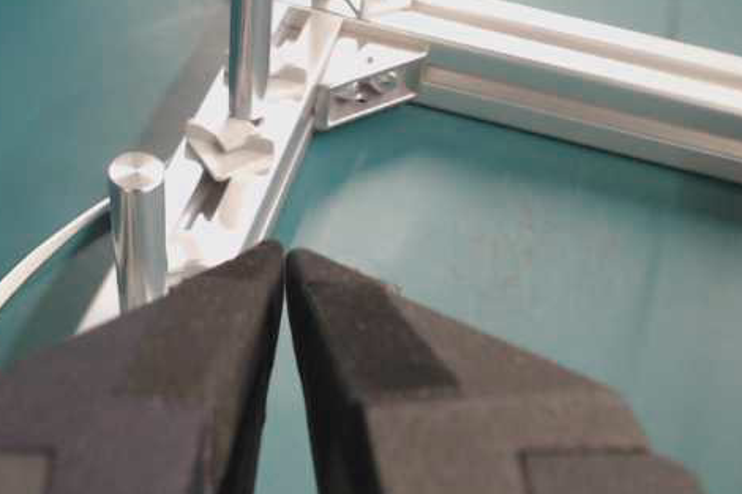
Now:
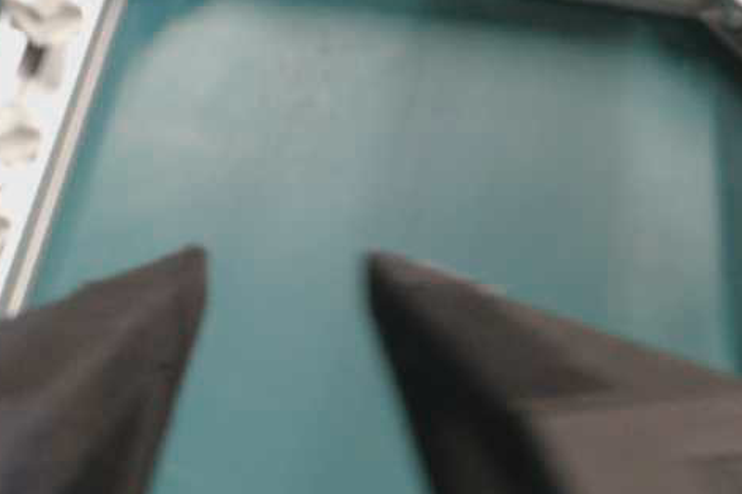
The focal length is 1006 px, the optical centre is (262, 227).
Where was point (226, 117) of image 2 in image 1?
[414, 287]
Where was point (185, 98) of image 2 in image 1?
[367, 260]
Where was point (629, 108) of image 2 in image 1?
out of view
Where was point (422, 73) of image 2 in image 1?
[643, 263]
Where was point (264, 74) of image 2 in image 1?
[458, 244]
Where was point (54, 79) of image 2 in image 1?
[229, 218]
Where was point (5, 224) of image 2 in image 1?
hidden
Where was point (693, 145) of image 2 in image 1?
out of view
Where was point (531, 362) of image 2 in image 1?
on the gripper
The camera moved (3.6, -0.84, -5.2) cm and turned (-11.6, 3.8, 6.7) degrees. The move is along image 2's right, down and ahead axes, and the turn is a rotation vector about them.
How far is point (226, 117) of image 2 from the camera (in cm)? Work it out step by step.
In image 1: (414, 287)
Lens distortion: small
Without the rotation = (414, 287) rotated by (11.6, -3.8, -6.7) degrees = (341, 69)
Shift in x = 341 − 226 = 115 px
Pixels from centre = 341 − 262 = 79 px
Depth = (focal length × move right − pixels from centre × move ahead) / shift = (1006 × 3.6 − 79 × (-5.2)) / 115 = (3621.6 − (-410.8)) / 115 = 4032.4 / 115 = 35.1 cm
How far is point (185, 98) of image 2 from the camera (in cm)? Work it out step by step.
In image 1: (367, 260)
Lens distortion: small
Without the rotation = (367, 260) rotated by (11.6, -3.8, -6.7) degrees = (292, 47)
Shift in x = 292 − 185 = 107 px
Pixels from centre = 292 − 262 = 30 px
Depth = (focal length × move right − pixels from centre × move ahead) / shift = (1006 × 3.6 − 30 × (-5.2)) / 107 = (3621.6 − (-156)) / 107 = 3777.6 / 107 = 35.3 cm
